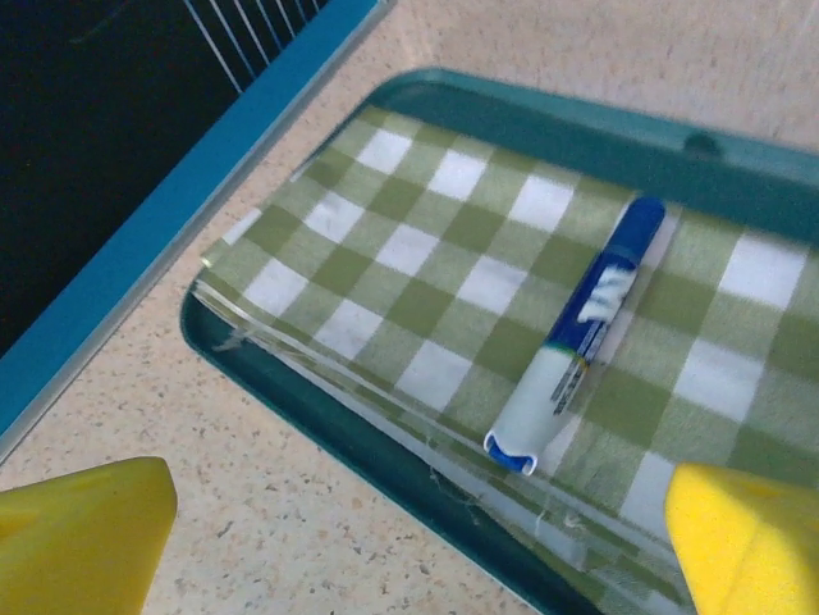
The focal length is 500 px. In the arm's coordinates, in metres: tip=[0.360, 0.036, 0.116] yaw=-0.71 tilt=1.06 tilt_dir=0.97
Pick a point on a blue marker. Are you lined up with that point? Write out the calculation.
Blue marker: at (532, 417)
Spot straight below the gripper: (466, 550)
Gap right in the image ≈ 0.026 m
Gap up in the image ≈ 0.041 m
Image right, in the arm's axes = (cos(yaw), sin(yaw)) = (cos(-0.71), sin(-0.71)) = (0.758, -0.652)
Image up, in the arm's axes = (-sin(yaw), cos(yaw)) = (0.652, 0.758)
Move = gap right · image right + gap up · image up = 0.026 · (0.758, -0.652) + 0.041 · (0.652, 0.758) = (0.046, 0.014) m
New position = tip + move = (0.360, 0.036) + (0.046, 0.014) = (0.406, 0.050) m
Length of the move = √(0.046² + 0.014²) = 0.048 m
Lined up (within 0.02 m)? 0.048 ≥ 0.02, so no
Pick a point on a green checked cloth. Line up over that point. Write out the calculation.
Green checked cloth: at (407, 272)
Spot straight below the gripper: (466, 550)
Gap right in the image ≈ -0.023 m
Gap up in the image ≈ 0.123 m
Image right, in the arm's axes = (cos(yaw), sin(yaw)) = (cos(-0.71), sin(-0.71)) = (0.758, -0.652)
Image up, in the arm's axes = (-sin(yaw), cos(yaw)) = (0.652, 0.758)
Move = gap right · image right + gap up · image up = -0.023 · (0.758, -0.652) + 0.123 · (0.652, 0.758) = (0.063, 0.108) m
New position = tip + move = (0.360, 0.036) + (0.063, 0.108) = (0.423, 0.144) m
Length of the move = √(0.063² + 0.108²) = 0.125 m
Already lined up (within 0.02 m)? 0.125 ≥ 0.02, so no
